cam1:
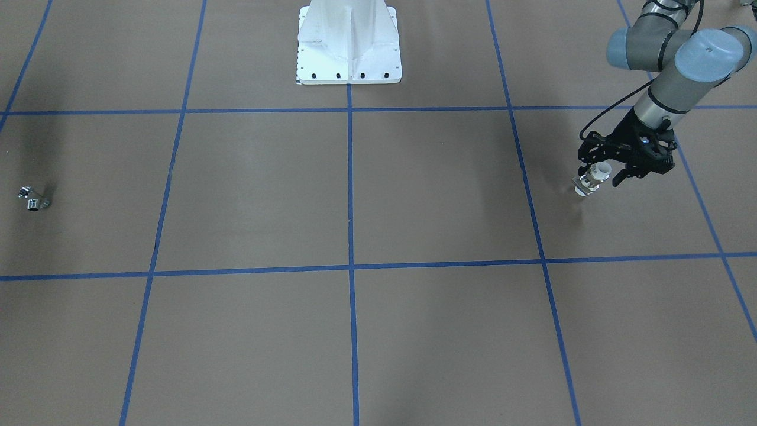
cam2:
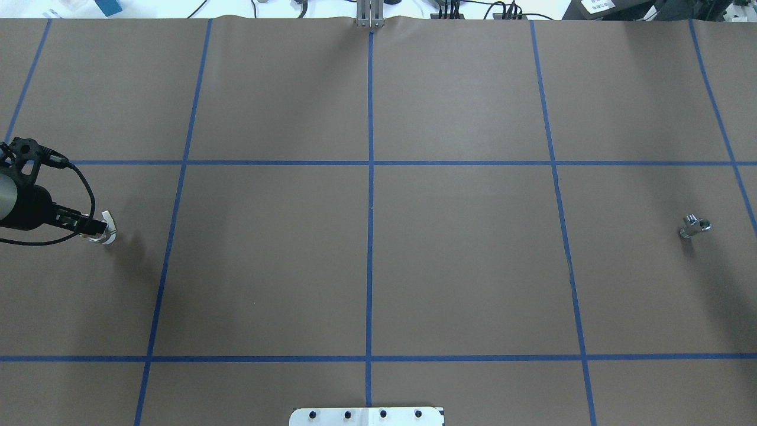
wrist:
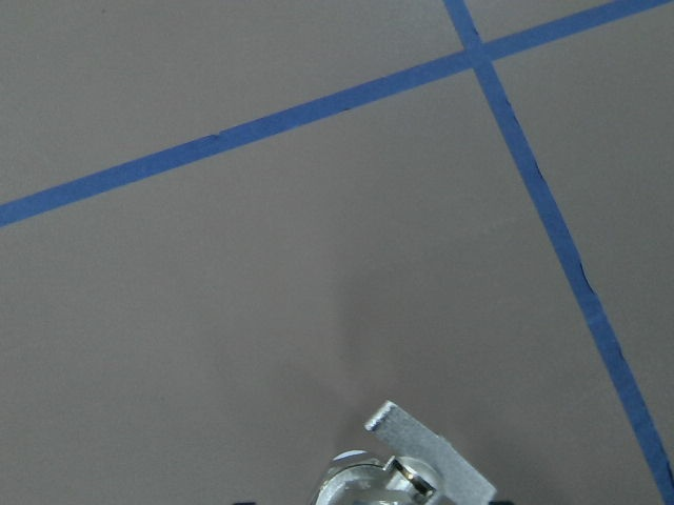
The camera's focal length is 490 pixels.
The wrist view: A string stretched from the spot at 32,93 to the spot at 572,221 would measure 273 mm.
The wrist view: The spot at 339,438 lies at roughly 224 mm from the camera.
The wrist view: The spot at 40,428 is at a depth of 218 mm.
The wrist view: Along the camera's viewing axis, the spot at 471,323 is 231 mm out.
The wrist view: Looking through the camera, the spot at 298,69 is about 245 mm away.
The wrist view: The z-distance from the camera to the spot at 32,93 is 239 mm.
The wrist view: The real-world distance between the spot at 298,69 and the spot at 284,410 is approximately 166 mm.
